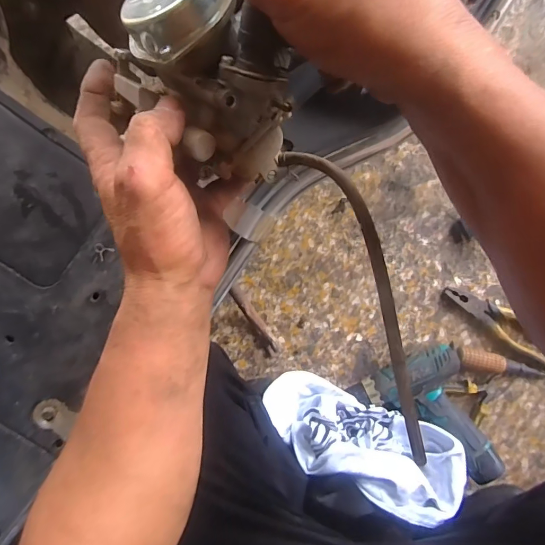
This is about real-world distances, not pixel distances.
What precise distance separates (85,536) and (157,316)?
13.1cm

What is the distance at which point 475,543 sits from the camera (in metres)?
0.382

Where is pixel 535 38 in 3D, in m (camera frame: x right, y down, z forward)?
(0.425, -0.377, 0.670)

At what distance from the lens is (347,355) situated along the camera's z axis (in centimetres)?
66.8

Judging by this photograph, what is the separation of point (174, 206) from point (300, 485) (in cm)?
48.1

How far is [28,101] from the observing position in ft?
1.365

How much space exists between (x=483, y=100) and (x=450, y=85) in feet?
0.047

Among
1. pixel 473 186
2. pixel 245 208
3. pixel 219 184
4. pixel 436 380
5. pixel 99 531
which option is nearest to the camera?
pixel 473 186

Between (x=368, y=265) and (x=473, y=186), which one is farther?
(x=368, y=265)

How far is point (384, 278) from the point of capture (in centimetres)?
24.4

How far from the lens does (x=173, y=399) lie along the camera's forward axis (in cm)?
25.0

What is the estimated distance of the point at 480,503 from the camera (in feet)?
2.117

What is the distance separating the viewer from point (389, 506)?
53.3cm

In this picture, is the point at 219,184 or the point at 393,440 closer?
the point at 219,184

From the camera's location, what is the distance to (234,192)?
30.4cm

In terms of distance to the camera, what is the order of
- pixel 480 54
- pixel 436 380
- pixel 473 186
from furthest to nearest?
pixel 436 380 → pixel 473 186 → pixel 480 54

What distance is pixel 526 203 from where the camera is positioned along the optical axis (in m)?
0.180

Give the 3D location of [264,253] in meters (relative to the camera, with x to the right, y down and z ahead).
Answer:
(-0.013, -0.032, 0.687)

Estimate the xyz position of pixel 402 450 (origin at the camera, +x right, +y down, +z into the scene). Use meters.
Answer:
(0.190, 0.262, 0.610)

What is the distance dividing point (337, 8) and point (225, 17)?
0.071 meters

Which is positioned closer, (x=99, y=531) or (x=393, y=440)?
(x=99, y=531)

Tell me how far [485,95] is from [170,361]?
0.206m
